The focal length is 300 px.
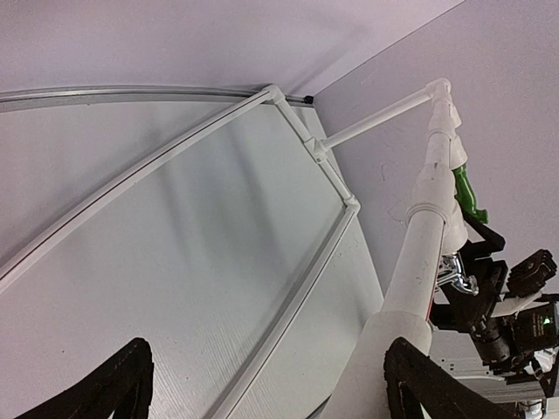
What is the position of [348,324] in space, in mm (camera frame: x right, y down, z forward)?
(184, 290, 666)

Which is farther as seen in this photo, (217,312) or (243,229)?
(243,229)

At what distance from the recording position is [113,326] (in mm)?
355

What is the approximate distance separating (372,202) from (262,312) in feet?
1.52

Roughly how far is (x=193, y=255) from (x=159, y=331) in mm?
137

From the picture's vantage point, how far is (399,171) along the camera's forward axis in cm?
74.2

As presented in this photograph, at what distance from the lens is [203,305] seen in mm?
457

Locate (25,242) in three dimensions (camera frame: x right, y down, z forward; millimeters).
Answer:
(-333, 51, 305)

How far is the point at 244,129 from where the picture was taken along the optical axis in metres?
0.63

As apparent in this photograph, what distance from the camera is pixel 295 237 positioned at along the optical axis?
2.079 ft

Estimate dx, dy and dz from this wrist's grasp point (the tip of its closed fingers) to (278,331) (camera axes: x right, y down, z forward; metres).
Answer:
(0.011, 0.187, 0.433)

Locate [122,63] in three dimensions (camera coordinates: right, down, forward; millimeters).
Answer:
(-254, -240, 424)

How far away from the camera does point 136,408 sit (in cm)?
7.5

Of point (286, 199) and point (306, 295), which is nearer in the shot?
point (306, 295)

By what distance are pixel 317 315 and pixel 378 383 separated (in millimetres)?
561

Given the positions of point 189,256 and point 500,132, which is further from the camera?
point 500,132

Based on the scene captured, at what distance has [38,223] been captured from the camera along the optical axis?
1.066 feet

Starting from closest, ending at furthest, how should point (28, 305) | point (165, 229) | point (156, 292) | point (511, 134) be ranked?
point (28, 305) < point (156, 292) < point (165, 229) < point (511, 134)

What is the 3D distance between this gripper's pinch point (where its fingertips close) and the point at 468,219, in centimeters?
31.0

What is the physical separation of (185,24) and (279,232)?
0.43 metres

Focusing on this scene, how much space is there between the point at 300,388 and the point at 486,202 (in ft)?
1.96

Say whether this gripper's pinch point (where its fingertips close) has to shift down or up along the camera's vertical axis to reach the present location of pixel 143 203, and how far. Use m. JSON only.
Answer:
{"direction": "up", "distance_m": 0.053}

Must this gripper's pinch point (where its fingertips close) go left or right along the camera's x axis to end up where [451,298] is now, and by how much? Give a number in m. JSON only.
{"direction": "right", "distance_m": 0.177}

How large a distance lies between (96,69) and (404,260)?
51.8cm

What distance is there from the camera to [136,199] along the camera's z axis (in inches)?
17.06

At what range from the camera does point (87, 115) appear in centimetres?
41.2

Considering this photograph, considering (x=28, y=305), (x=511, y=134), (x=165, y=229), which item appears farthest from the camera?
(x=511, y=134)
